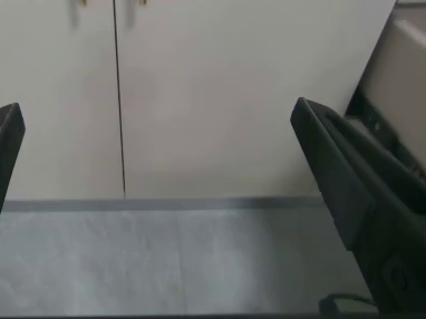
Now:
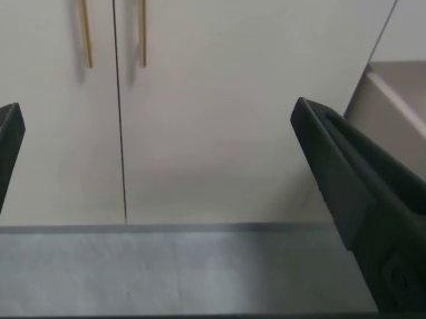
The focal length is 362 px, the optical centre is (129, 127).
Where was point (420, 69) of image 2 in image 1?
out of view
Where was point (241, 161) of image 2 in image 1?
[250, 124]
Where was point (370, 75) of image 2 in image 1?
[398, 22]
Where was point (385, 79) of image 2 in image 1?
[411, 27]
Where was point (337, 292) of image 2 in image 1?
[351, 271]
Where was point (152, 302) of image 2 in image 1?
[152, 282]
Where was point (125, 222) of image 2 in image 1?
[124, 197]
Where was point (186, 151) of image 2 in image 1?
[190, 112]
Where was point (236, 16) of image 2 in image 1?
out of view
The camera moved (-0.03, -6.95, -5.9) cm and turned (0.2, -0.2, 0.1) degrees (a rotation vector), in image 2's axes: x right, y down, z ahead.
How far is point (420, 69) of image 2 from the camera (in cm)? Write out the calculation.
In image 1: out of view, so can't triangulate
Estimated depth ≈ 57.9 cm
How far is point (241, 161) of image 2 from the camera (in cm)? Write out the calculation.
In image 1: (250, 124)
Lens distortion: small
Without the rotation = (250, 124) rotated by (-0.2, 0.2, -0.1) degrees = (251, 125)
Disparity in y = 125 - 161 = -36 px
Pixels from centre = 125 - 127 = -2 px
Depth = (focal length * move down - pixels from centre * move ahead) / disparity = (362 * (-6.95) - (-2) * (-5.9)) / (-36) = (-2515.9 - 11.8) / (-36) = -2527.7 / (-36) = 70.2 cm
